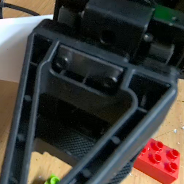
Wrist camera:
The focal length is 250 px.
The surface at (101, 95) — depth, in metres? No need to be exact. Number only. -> 0.12
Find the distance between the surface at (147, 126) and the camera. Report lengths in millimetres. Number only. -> 107
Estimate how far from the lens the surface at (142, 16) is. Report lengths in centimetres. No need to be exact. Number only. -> 12
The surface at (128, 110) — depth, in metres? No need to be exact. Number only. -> 0.11
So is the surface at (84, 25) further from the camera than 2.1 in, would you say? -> Yes.
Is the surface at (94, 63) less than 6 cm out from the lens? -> No.
